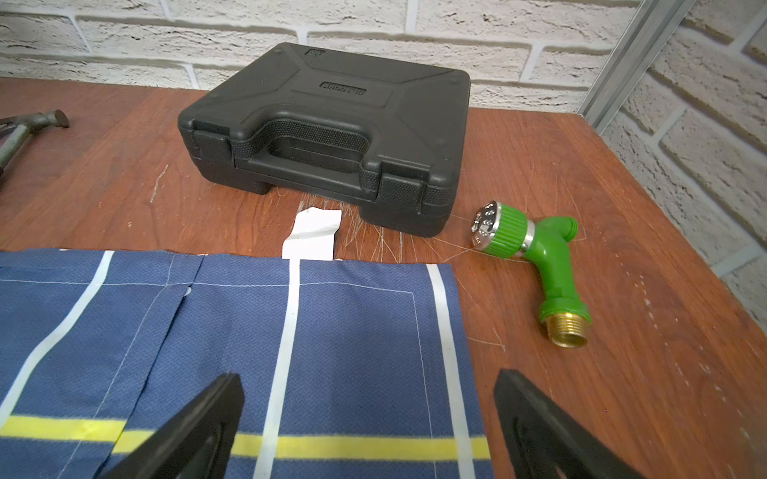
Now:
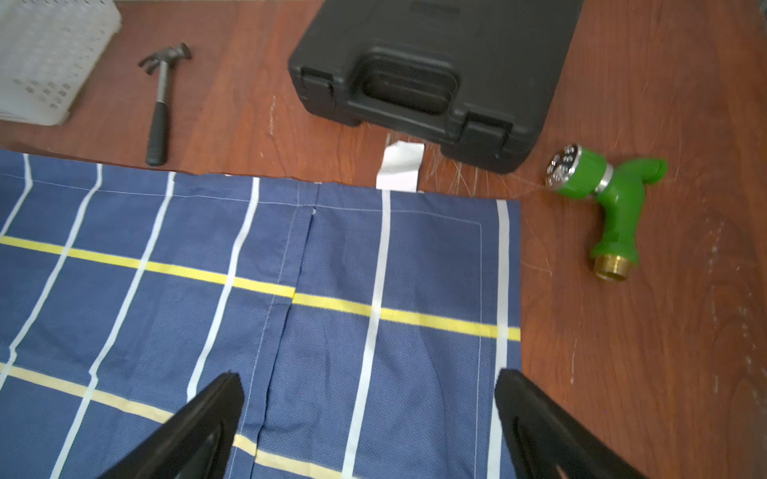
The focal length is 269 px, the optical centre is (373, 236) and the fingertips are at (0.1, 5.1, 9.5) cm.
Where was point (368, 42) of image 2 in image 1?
[275, 106]
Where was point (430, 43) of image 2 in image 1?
[339, 110]
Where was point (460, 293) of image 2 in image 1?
[397, 392]
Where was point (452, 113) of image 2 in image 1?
[365, 165]
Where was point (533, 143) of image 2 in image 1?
[453, 195]
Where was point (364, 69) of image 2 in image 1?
[269, 130]
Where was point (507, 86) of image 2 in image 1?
[418, 142]
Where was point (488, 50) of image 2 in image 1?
[396, 117]
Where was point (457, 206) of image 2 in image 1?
[382, 273]
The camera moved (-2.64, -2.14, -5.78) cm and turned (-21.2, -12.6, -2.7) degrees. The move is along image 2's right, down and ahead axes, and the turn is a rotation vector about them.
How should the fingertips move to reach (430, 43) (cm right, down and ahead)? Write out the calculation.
In image 1: (339, 110)
Lens distortion: small
With the camera's turn undone = (339, 110) rotated by (21.2, 12.6, 2.7) degrees = (409, -46)
Disparity in y = -46 - 43 = -89 px
Pixels from centre = -46 - 236 = -282 px
Depth = (focal length * move down - pixels from centre * move ahead) / disparity = (269 * (-2.14) - (-282) * (-5.78)) / (-89) = (-575.66 - 1629.96) / (-89) = -2205.62 / (-89) = 24.8 cm
Right of the camera ≈ 5.3 cm
Down from the camera ≈ -16.7 cm
Offset = (right, down, depth) - fingertips = (5.3, -16.7, 24.8) - (0.1, 5.1, 9.5) = (5.2, -21.8, 15.3) cm
If I closed now, would that point be between the fingertips? no
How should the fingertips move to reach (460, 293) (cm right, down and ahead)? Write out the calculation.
In image 1: (397, 392)
Lens distortion: small
With the camera's turn undone = (397, 392) rotated by (21.2, 12.6, 2.7) degrees = (448, 283)
Disparity in x = 448 - 460 = -12 px
Pixels from centre = 448 - 373 = 75 px
Depth = (focal length * move right - pixels from centre * move ahead) / disparity = (269 * (-2.64) - 75 * (-5.78)) / (-12) = (-710.16 - (-433.5)) / (-12) = -276.66 / (-12) = 23.1 cm
Right of the camera ≈ 7.4 cm
Down from the camera ≈ 4.6 cm
Offset = (right, down, depth) - fingertips = (7.4, 4.6, 23.1) - (0.1, 5.1, 9.5) = (7.3, -0.5, 13.6) cm
If I closed now, would that point be between the fingertips? no
